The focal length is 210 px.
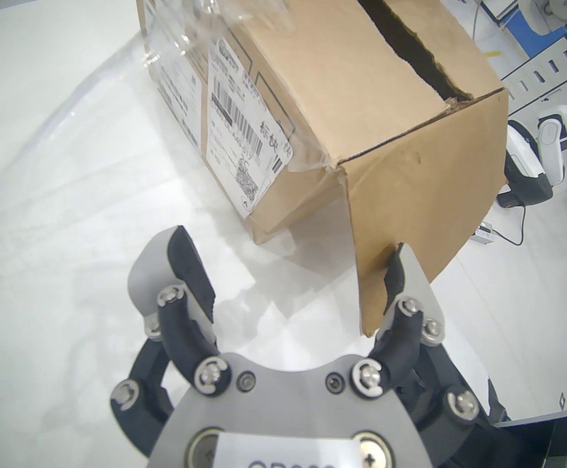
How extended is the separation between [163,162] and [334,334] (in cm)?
26.7

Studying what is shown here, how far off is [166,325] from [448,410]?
9.4 centimetres

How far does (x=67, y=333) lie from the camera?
0.16 m

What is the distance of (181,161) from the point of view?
22.6 cm

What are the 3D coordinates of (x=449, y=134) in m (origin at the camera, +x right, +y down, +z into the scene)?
(0.112, -0.070, 0.142)

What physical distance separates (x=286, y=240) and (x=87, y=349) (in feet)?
0.66

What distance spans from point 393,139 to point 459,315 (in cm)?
157.4

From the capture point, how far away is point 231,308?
20.8cm

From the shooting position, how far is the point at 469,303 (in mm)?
1285

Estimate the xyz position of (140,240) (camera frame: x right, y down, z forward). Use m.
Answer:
(-0.139, 0.006, 0.192)

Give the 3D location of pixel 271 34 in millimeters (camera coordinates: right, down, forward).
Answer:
(-8, -91, 92)

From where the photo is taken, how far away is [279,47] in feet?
0.30

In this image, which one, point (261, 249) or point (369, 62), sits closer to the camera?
point (369, 62)

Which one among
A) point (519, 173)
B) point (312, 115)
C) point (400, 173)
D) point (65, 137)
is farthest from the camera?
point (519, 173)

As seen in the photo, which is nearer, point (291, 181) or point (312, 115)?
point (312, 115)

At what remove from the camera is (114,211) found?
0.19 metres

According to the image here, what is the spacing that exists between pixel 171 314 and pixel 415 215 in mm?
137

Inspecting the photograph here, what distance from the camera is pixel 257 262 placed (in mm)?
230

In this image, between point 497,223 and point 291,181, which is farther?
point 497,223

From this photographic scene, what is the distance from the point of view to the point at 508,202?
1.67m

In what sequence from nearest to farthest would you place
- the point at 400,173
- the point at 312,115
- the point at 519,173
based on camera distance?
the point at 312,115 → the point at 400,173 → the point at 519,173

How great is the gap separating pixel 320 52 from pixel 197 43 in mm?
80

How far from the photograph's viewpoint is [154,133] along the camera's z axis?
0.22 m
